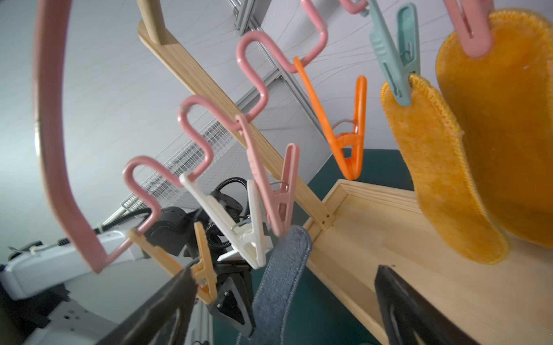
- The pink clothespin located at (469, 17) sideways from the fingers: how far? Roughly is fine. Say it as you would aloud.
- right eleven centimetres
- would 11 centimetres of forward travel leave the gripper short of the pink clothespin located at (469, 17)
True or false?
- false
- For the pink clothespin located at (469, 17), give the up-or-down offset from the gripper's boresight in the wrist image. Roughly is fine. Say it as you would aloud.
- up eleven centimetres
